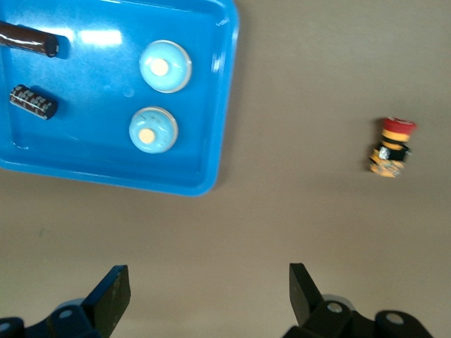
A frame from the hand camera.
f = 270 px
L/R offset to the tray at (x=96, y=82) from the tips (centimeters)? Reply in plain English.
The lateral offset of the tray at (x=96, y=82) from the gripper fingertips is 16.6 centimeters to the left.
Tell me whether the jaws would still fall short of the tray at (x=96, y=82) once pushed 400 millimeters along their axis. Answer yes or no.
no
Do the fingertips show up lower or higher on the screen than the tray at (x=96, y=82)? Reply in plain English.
The fingertips are lower in the photo.
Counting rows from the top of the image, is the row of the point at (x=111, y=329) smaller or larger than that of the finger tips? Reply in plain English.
The row number is larger for the point at (x=111, y=329).
